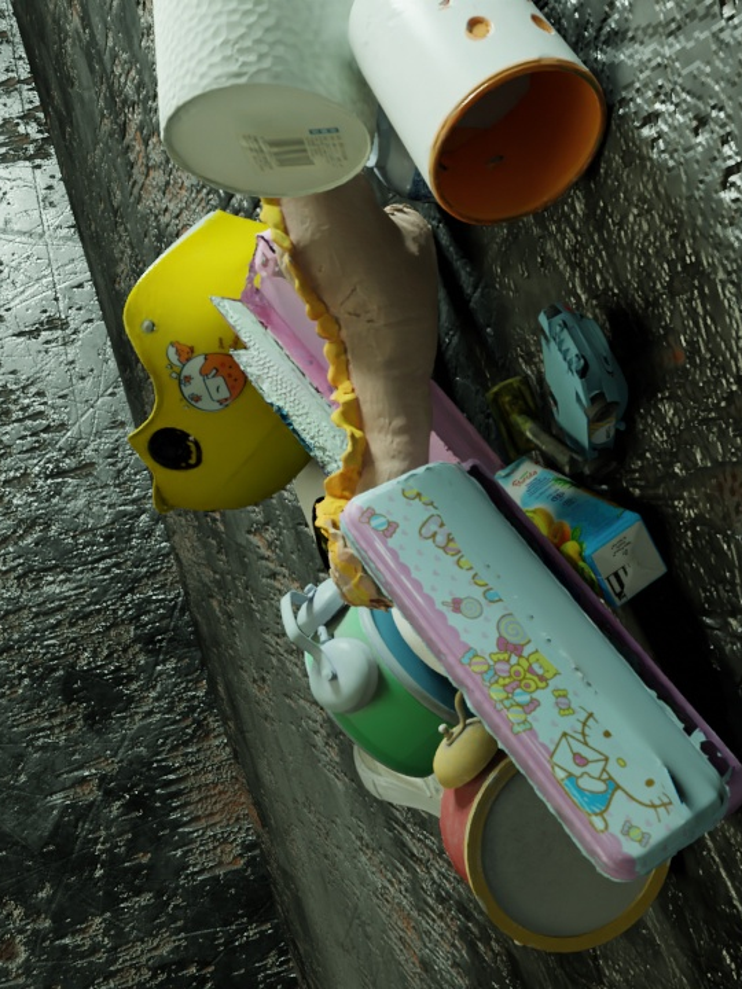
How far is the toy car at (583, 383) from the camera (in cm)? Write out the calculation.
Opposite edges: (567, 308), (605, 463)
True size ≈ 7.6 cm
Apparent size = √((605 − 567)² + (463 − 308)²) = 160 px
Focal length ≈ 1260 px
Distance from the camera = focal length × true size / apparent size = 1260 × 7.6 / 160 = 59.9 cm
